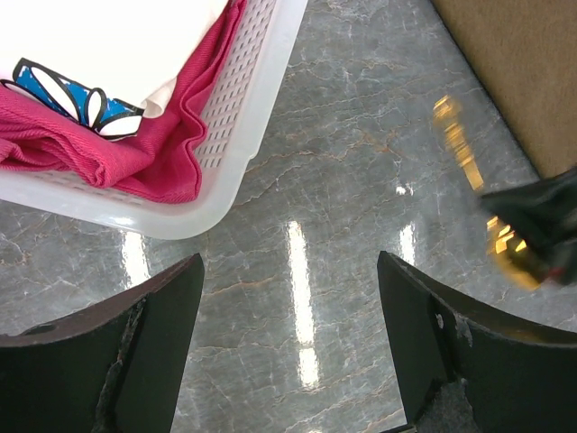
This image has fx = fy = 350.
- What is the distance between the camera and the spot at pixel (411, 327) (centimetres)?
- Its depth is about 10.7 centimetres.
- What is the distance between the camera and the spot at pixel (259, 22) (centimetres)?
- Its depth is about 24.2 centimetres.
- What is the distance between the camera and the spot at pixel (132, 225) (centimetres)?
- Its depth is about 19.8 centimetres.
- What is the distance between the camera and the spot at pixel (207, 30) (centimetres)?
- Its depth is about 25.1 centimetres.
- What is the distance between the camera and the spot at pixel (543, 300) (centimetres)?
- Its depth is about 43.1 centimetres.
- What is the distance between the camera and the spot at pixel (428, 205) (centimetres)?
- Its depth is about 37.6 centimetres.
